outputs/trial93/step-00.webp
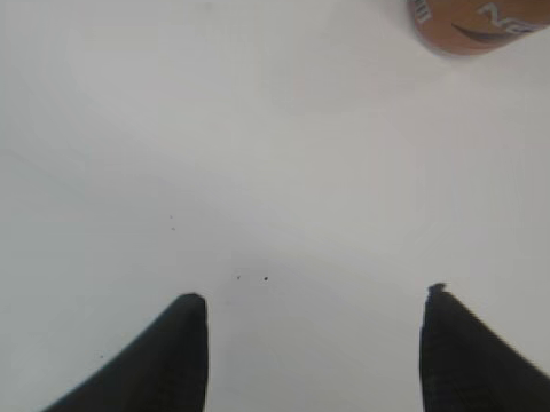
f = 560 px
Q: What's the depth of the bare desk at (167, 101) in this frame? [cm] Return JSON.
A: {"estimate_cm": 25.4}
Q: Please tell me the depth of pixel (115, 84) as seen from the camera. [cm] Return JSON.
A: {"estimate_cm": 25.1}
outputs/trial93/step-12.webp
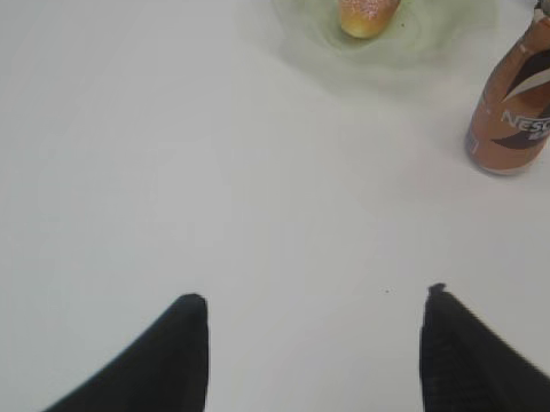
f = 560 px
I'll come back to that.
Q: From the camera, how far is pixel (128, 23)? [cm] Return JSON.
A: {"estimate_cm": 53.7}
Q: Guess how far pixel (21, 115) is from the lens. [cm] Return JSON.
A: {"estimate_cm": 46.9}
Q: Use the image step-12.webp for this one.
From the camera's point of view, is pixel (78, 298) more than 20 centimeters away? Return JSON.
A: {"estimate": true}
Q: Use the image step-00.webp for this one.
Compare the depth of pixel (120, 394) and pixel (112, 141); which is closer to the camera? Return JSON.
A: {"estimate": "pixel (120, 394)"}
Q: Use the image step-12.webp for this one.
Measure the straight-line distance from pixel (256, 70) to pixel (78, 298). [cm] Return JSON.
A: {"estimate_cm": 24.7}
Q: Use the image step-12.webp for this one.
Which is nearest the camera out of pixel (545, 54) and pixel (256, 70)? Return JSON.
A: {"estimate": "pixel (545, 54)"}
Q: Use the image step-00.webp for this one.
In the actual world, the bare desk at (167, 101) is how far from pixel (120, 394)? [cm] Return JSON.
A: {"estimate_cm": 18.9}
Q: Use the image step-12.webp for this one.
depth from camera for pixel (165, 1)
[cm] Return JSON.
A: {"estimate_cm": 55.7}
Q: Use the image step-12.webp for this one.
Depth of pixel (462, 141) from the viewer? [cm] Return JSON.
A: {"estimate_cm": 46.0}
